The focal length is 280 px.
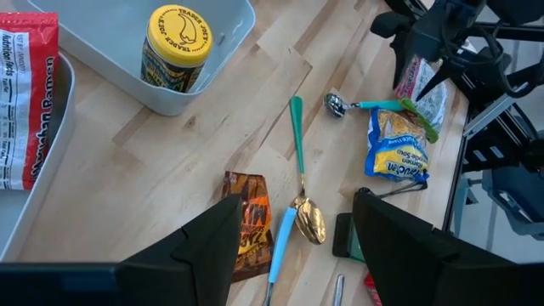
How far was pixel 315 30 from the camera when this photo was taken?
44.8 centimetres

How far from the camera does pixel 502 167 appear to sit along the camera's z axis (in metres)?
0.73

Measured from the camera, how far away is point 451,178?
543 mm

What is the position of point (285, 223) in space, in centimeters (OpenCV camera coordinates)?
(1.3, 8.0, 32.8)

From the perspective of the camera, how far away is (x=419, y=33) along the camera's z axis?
0.34 metres

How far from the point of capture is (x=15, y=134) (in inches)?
7.81

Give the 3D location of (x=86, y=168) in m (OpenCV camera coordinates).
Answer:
(-0.178, 0.012, 0.258)

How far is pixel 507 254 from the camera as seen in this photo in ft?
7.04

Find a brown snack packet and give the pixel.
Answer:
(246,225)

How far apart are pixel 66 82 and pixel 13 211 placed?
0.398 feet

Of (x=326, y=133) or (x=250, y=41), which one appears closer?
(x=250, y=41)

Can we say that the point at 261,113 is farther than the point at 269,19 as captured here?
No

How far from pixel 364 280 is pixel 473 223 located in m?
2.13

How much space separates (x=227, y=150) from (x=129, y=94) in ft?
0.40

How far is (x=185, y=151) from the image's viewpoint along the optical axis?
306 mm

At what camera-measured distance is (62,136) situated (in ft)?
0.72

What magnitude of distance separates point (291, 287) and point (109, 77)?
0.31 meters

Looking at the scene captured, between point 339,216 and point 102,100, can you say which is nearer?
point 102,100
